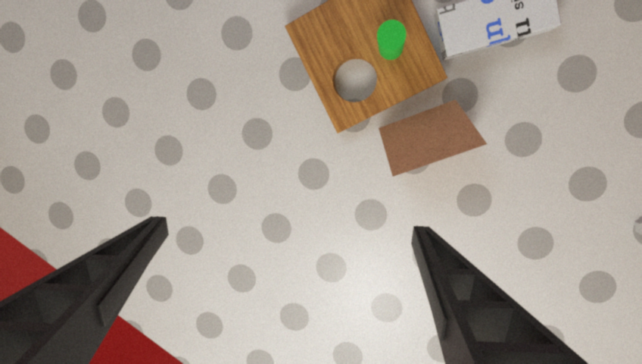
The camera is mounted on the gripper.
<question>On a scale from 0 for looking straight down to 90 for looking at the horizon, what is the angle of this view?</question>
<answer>13 degrees</answer>
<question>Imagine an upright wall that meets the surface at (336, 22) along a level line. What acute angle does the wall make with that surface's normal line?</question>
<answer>0 degrees</answer>
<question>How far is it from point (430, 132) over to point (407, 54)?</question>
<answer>5.6 centimeters</answer>
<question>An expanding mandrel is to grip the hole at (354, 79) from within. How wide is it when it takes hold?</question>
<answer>3.1 centimeters</answer>
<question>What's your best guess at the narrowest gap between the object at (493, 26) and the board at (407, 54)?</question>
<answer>0.4 centimeters</answer>
